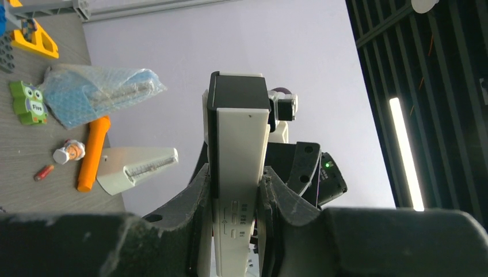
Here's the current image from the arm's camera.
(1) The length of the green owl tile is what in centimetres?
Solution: The true length of the green owl tile, not its pixel size, is 7.0 centimeters.
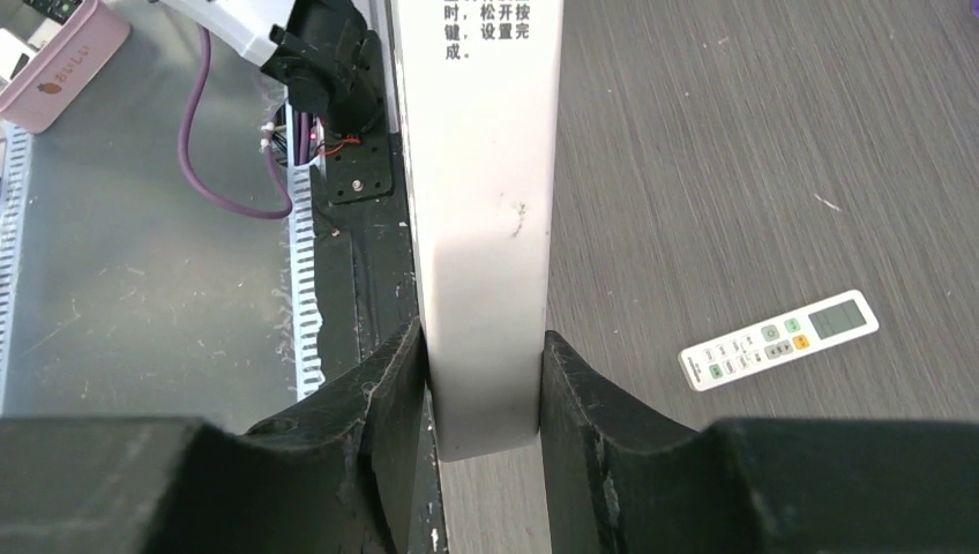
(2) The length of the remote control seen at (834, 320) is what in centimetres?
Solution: The true length of the remote control seen at (834, 320), not its pixel size, is 15.1 centimeters.
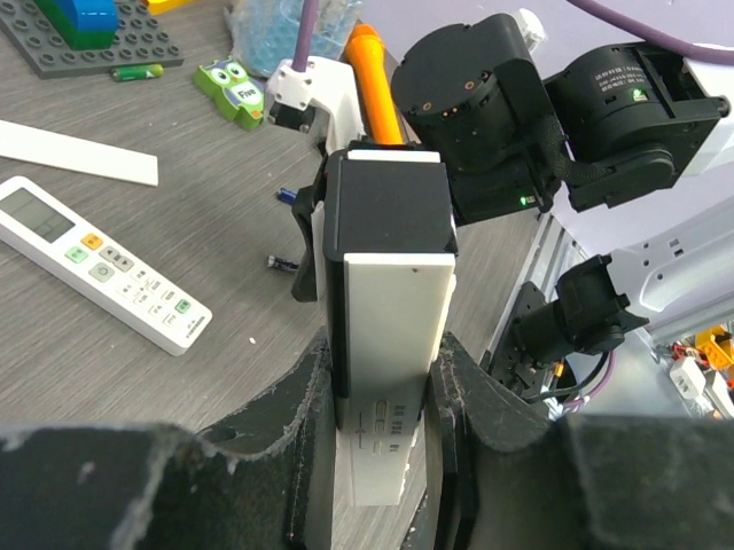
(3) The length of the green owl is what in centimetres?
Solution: The true length of the green owl, not its pixel size, is 7.1 centimeters.
